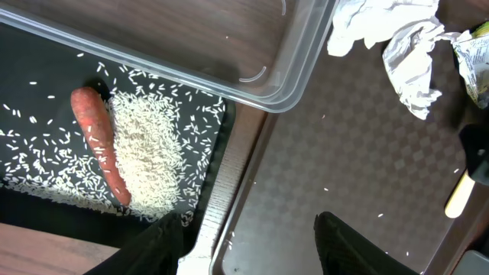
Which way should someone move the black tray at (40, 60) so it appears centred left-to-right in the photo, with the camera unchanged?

Right

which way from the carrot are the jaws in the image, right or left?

Right

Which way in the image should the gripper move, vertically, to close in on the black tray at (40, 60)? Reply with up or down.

Up

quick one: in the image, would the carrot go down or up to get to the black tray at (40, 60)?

Up

